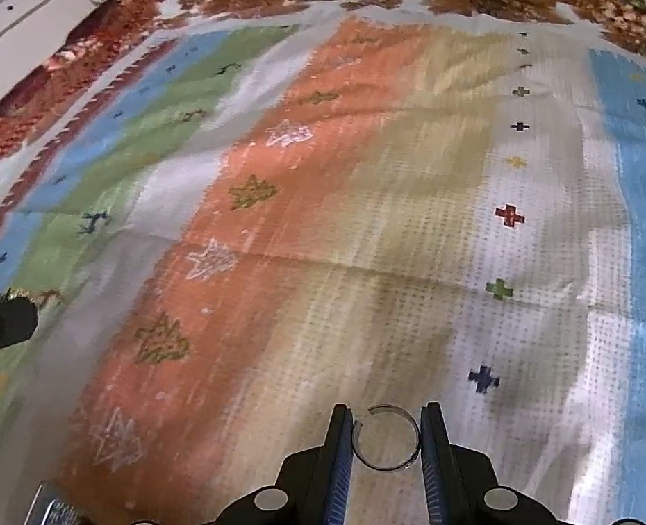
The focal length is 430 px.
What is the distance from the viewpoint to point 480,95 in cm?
36.2

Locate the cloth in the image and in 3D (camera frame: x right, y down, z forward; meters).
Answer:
(533, 280), at (0.123, 0.009, 0.230)

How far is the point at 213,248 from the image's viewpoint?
0.986 ft

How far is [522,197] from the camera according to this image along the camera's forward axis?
0.886ft

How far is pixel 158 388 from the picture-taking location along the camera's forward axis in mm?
237

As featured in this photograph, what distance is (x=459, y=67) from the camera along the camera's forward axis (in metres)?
0.400

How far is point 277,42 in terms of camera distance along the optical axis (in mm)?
515

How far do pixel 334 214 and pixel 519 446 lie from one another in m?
0.189

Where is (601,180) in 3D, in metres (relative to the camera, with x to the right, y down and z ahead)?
(0.203, -0.068, 0.266)

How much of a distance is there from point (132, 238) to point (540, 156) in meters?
0.328

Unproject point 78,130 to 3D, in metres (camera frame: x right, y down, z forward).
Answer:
(-0.339, -0.188, 0.500)

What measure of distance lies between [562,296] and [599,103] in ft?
0.829

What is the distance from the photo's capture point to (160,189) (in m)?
0.355

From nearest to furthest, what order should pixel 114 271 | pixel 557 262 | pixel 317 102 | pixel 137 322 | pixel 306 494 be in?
pixel 306 494
pixel 557 262
pixel 137 322
pixel 114 271
pixel 317 102

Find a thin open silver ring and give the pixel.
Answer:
(387, 437)

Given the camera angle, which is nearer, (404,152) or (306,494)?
(306,494)

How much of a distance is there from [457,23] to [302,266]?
41.9 centimetres

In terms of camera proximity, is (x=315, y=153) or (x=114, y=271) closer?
(x=114, y=271)

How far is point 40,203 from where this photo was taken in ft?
1.326
